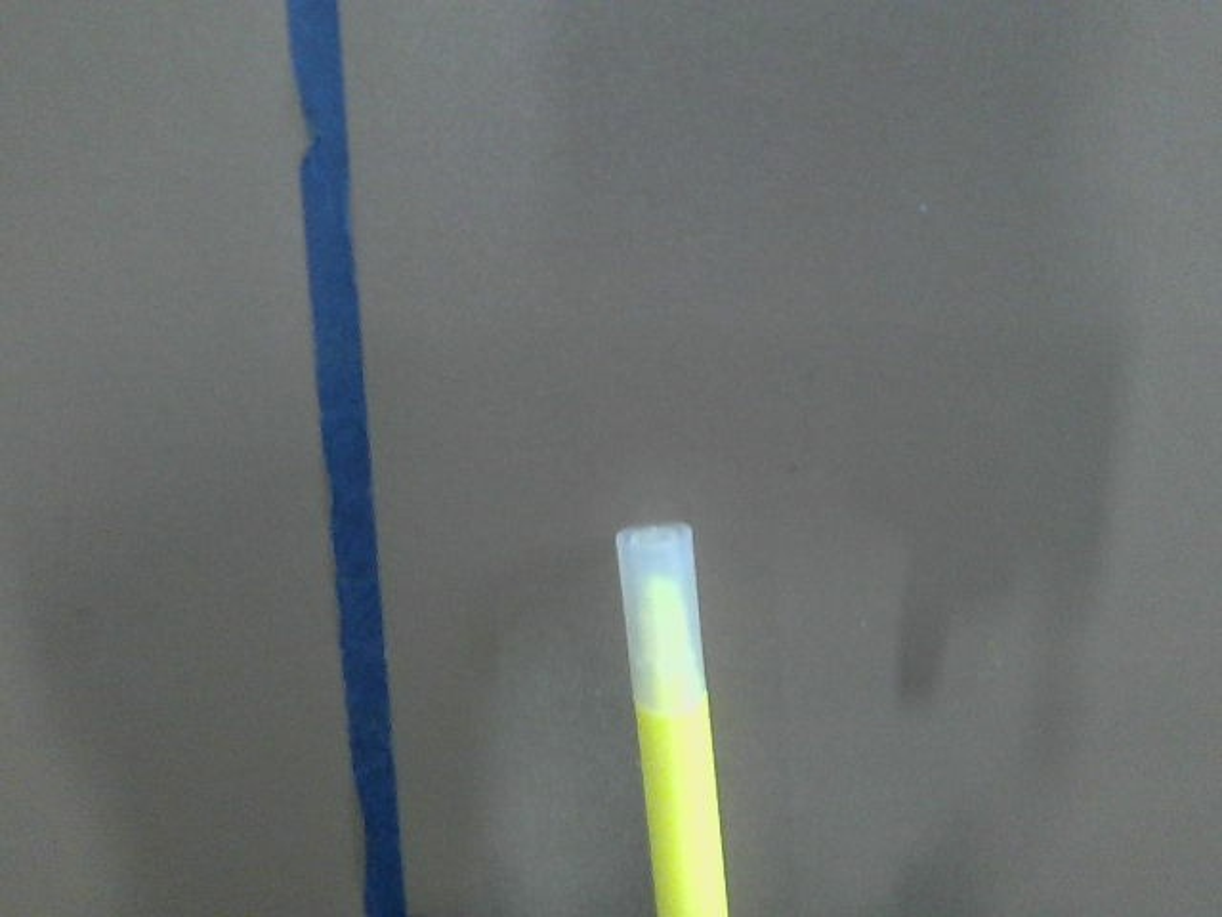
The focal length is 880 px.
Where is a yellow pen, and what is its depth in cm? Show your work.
Position in the image: (655, 553)
Endpoints: (638, 725), (708, 718)
Size in pixels = √((708 - 638)² + (725 - 718)²) = 70 px
Physical size ≈ 1.5 cm
Distance = focal length · physical size / size in pixels = 880 · 1.5 / 70 = 18.9 cm
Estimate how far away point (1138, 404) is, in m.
0.18
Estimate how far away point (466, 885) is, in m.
0.20
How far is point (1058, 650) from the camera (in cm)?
18.6
